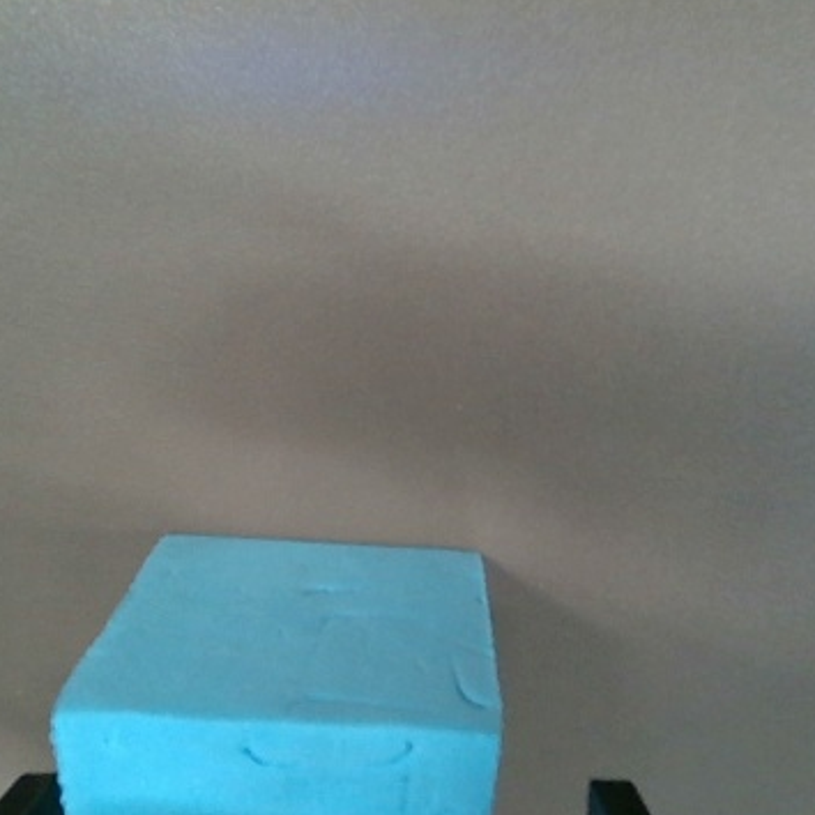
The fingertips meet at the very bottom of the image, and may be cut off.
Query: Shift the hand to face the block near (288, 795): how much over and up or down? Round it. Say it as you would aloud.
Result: Left: zero centimetres, up: two centimetres
